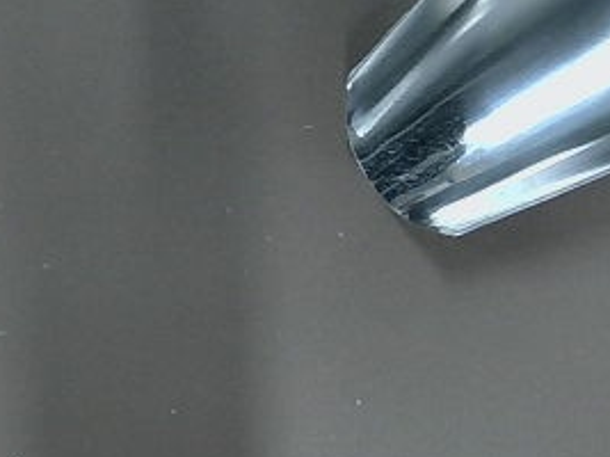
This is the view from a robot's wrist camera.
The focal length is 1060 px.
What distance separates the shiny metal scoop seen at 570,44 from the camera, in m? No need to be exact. 0.37 metres.
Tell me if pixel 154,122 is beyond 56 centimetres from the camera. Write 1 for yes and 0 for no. 0
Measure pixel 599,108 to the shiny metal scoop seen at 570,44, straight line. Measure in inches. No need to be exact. My estimate is 1 inch.
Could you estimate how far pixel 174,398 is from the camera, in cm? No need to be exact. 40 centimetres, roughly.
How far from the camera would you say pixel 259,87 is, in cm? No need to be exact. The depth is 40 centimetres.
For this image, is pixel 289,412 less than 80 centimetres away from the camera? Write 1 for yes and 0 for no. 1
